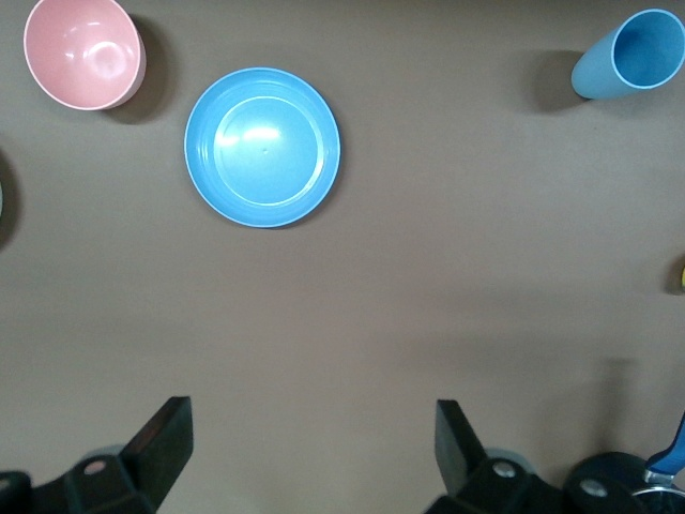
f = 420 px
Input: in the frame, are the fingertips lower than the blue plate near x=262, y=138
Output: yes
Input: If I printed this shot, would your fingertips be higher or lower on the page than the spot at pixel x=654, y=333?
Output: lower
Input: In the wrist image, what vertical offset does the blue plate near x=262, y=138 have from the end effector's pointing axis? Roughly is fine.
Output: up: 0.17 m
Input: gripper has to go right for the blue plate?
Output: no
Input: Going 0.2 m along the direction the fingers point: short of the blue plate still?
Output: yes
